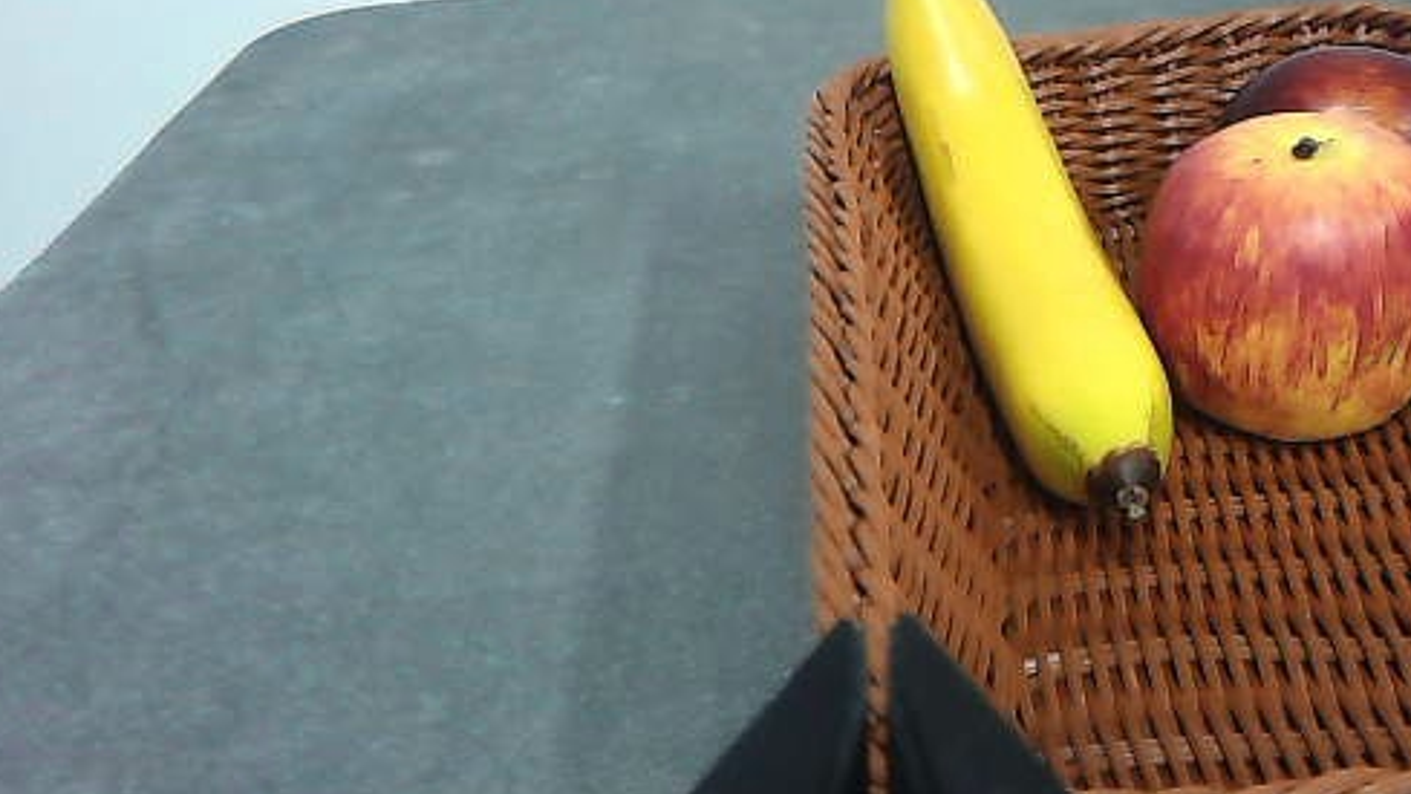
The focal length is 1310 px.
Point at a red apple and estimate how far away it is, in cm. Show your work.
Pixel: (1297, 252)
Edge pixels: (1284, 438), (1305, 115)
Size in the image = √((1305 - 1284)² + (438 - 115)²) = 324 px
Real size ≈ 7.5 cm
Distance from the camera = focal length · real size / size in the image = 1310 · 7.5 / 324 = 30.3 cm
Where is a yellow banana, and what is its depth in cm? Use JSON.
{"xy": [1066, 353], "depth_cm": 28.2}
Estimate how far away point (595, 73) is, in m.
0.598
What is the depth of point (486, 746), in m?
0.272
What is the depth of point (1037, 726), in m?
0.252
